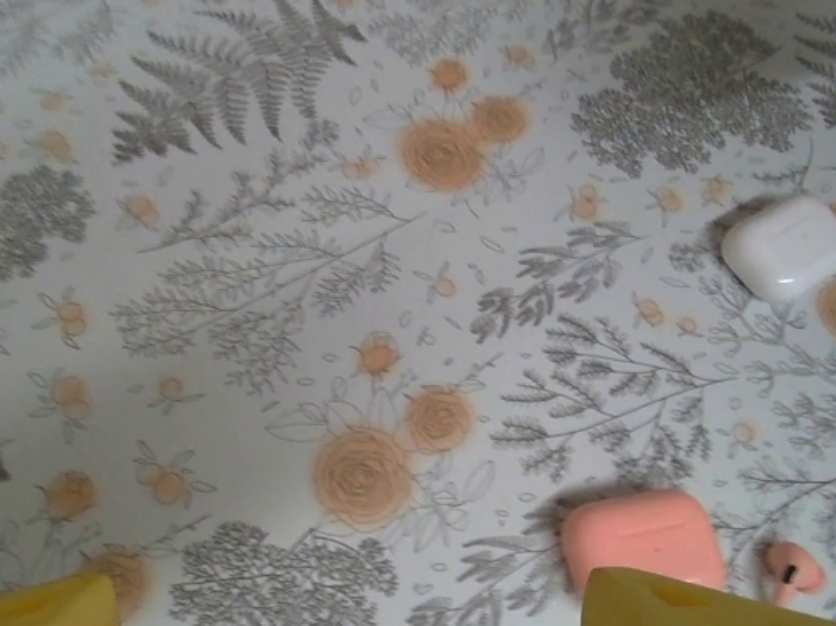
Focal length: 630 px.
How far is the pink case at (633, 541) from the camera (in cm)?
24.0
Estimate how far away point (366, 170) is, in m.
0.316
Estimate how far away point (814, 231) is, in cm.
29.7
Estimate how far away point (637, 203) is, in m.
0.321
